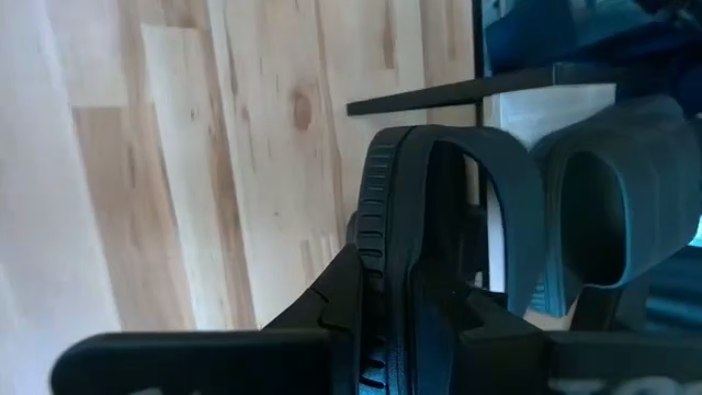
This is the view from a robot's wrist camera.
(1) In this picture, how far from the camera is the spot at pixel column 273, row 256 in cm? Roughly is fine.
Solution: 29 cm
(2) What's the range from the camera to the spot at pixel column 332, row 193 in cm? Roughly is fine.
Solution: 32 cm
(3) Please tell me the depth of the spot at pixel column 111, row 40 as seen from the camera. (in cm) Roughly is fine.
Solution: 21 cm
